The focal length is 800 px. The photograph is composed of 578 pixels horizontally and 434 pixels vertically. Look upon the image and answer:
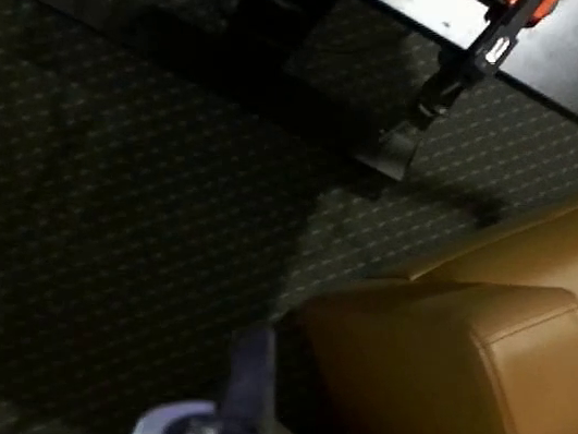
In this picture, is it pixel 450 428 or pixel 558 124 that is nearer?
pixel 450 428

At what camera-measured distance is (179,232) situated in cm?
128.0

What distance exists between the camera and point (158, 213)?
127.7 cm

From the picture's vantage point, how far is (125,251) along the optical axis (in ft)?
4.143

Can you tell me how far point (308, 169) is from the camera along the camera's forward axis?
1.328 m

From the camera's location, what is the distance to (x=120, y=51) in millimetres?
1283

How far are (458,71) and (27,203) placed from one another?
2.779 feet

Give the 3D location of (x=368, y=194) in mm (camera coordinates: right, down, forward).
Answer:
(135, -37, 1344)

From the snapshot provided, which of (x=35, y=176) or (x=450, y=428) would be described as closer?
(x=450, y=428)

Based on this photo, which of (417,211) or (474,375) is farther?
(417,211)

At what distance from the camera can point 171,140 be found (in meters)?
1.289

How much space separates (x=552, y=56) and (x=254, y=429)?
0.521 metres

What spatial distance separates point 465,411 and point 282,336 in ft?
2.093

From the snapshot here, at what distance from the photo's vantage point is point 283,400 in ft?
4.210

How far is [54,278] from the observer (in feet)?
4.069

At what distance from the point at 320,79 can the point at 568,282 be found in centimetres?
58.8

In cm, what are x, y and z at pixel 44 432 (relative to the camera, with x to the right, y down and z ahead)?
(-36.7, 32.5, 121.7)

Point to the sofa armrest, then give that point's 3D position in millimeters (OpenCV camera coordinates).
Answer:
[542,369], at (201, 121, 614)
